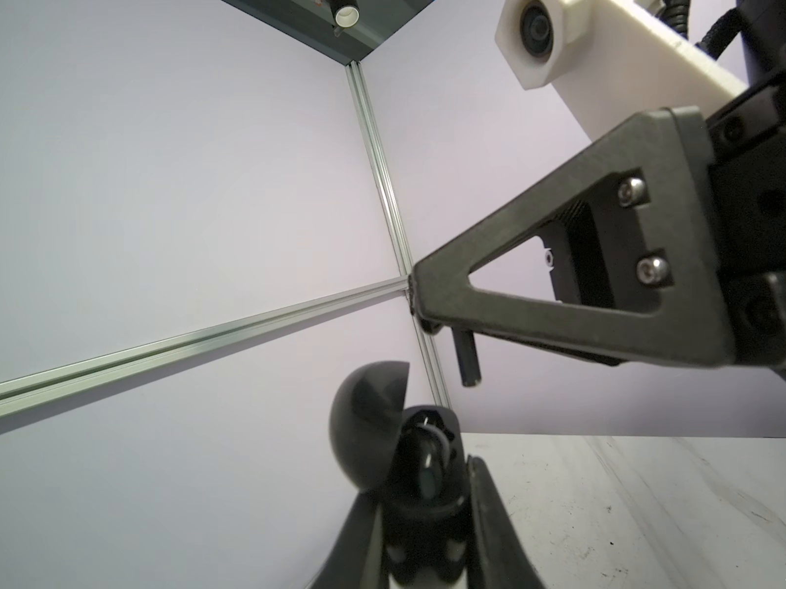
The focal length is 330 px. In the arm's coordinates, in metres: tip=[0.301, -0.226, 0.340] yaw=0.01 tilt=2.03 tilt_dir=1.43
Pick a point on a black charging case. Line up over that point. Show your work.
Black charging case: pixel (370, 423)
Where the gripper would land: (430, 477)
Error right in the picture ≈ -0.009 m
Error up in the picture ≈ -0.013 m, ignoring height (the point only appears above the landing spot because of the viewpoint)
Picture right, in the arm's axes = (cos(yaw), sin(yaw)) = (cos(0.01), sin(0.01)) = (1.000, 0.010)
Picture up, in the arm's axes = (-sin(yaw), cos(yaw)) = (-0.010, 1.000)
Move = error right × picture right + error up × picture up = -0.009 × (1.000, 0.010) + (-0.013) × (-0.010, 1.000) = (-0.009, -0.013) m
Goal = tip + move = (0.301, -0.226) + (-0.009, -0.013) = (0.292, -0.239) m
Distance to move = √((-0.009)² + (-0.013)²) = 0.016 m
Already lined up (within 0.02 m)? 0.016 < 0.02, so yes
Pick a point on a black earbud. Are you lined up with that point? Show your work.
Black earbud: pixel (468, 356)
Where the gripper would land: (430, 477)
Error right in the picture ≈ 0.020 m
Error up in the picture ≈ 0.002 m
Picture right, in the arm's axes = (cos(yaw), sin(yaw)) = (cos(0.01), sin(0.01)) = (1.000, 0.010)
Picture up, in the arm's axes = (-sin(yaw), cos(yaw)) = (-0.010, 1.000)
Move = error right × picture right + error up × picture up = 0.020 × (1.000, 0.010) + 0.002 × (-0.010, 1.000) = (0.020, 0.002) m
Goal = tip + move = (0.301, -0.226) + (0.020, 0.002) = (0.321, -0.224) m
Distance to move = √(0.020² + 0.002²) = 0.02010 m
Lined up (within 0.02 m)? 0.02010 ≥ 0.02, so no
